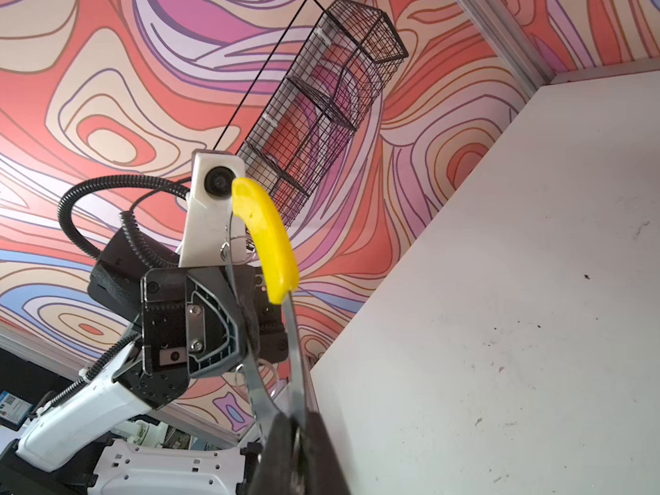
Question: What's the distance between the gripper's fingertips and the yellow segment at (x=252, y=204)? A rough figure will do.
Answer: 7 centimetres

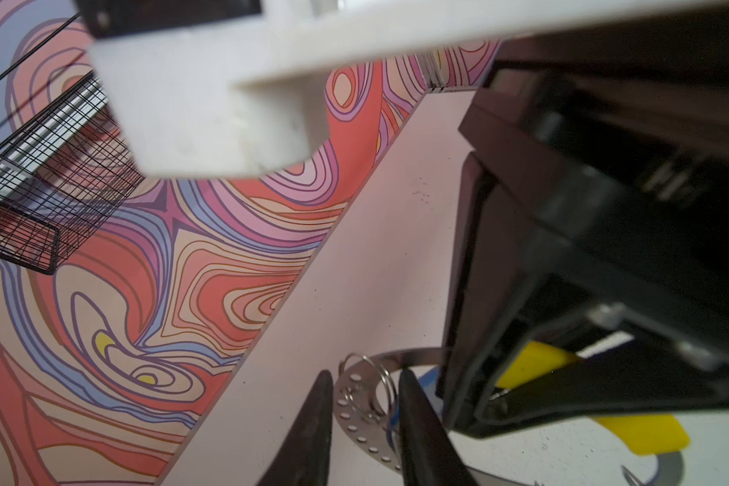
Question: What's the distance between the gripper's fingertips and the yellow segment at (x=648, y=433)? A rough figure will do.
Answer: 9 centimetres

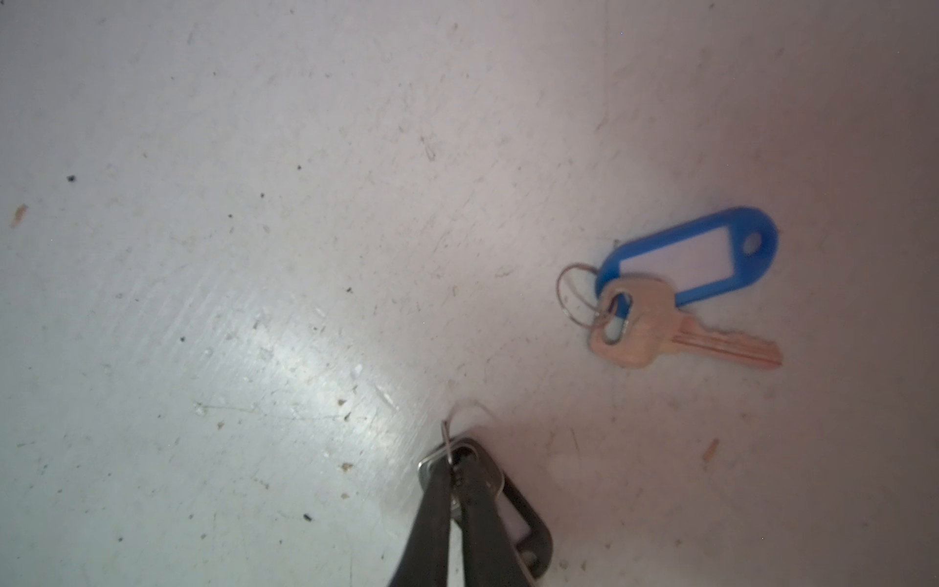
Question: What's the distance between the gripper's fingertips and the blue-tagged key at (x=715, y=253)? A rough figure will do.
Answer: 10 centimetres

